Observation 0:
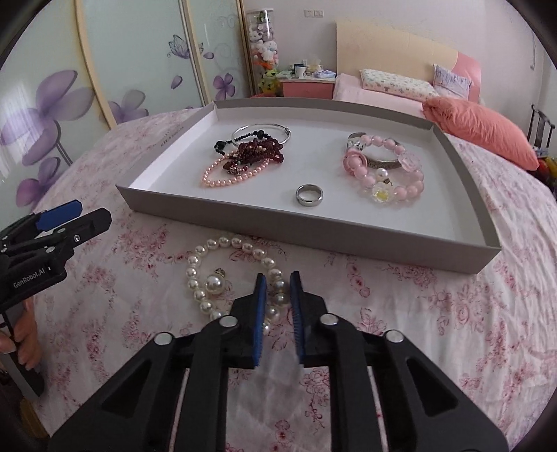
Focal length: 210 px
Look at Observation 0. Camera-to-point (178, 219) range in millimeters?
Its depth is about 168 mm.
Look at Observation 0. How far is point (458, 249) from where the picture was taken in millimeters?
Around 97 mm.
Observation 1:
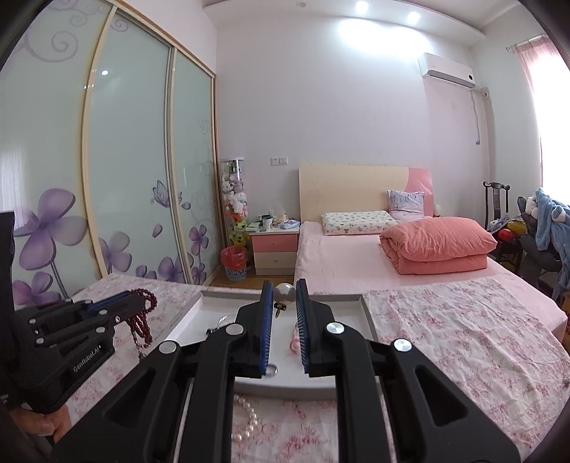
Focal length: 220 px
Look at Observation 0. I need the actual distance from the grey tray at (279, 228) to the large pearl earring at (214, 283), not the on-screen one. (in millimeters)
54 mm
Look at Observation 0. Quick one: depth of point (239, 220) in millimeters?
138 mm.
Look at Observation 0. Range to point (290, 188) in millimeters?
Looks like 181 mm.
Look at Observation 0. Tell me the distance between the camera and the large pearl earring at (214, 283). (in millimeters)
The camera is 130 mm from the large pearl earring at (214, 283).
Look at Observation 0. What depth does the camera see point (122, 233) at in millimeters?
Point (122, 233) sits about 169 mm away.
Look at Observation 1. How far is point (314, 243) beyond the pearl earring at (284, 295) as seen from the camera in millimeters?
Just about 1541 mm.
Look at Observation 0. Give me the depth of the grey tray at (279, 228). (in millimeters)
133 mm from the camera.
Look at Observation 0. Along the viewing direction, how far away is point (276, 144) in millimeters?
Depth: 208 mm.
